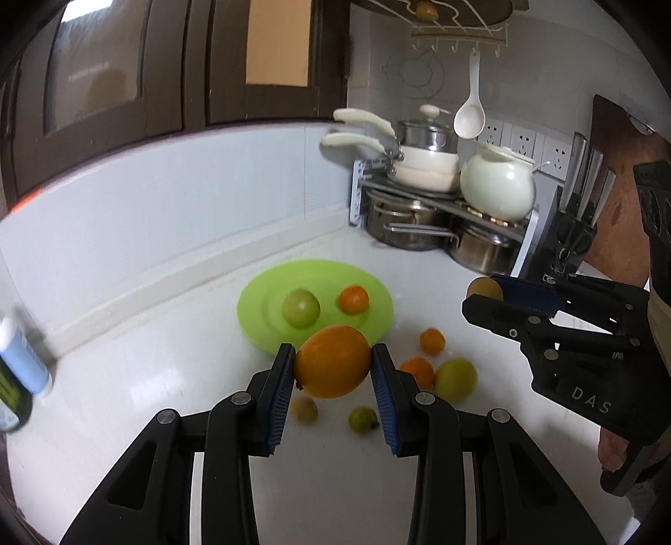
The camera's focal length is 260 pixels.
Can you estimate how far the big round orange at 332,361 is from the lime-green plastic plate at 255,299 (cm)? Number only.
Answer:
28.8
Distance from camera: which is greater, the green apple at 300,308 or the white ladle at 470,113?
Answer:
white ladle
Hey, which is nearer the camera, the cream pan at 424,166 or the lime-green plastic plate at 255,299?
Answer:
lime-green plastic plate
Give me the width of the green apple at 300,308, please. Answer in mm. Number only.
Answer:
50
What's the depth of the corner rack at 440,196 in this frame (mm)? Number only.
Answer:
452
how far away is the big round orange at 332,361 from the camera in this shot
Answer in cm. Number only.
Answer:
10.5
